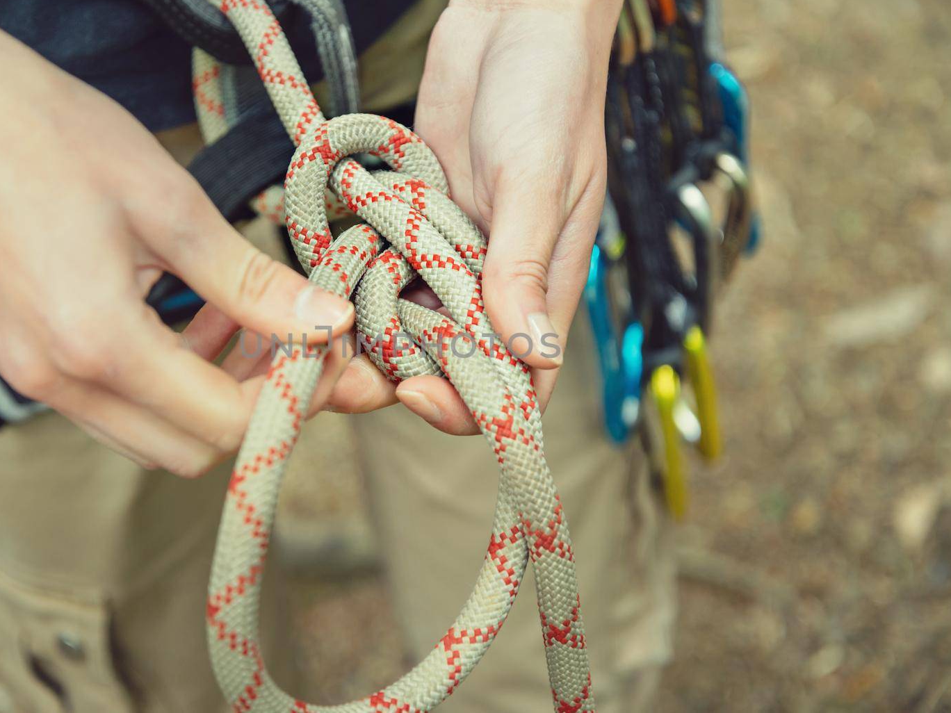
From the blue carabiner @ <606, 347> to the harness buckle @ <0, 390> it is 282mm.
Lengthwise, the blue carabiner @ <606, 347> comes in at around 95mm.
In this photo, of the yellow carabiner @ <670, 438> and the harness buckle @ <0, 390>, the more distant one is the yellow carabiner.
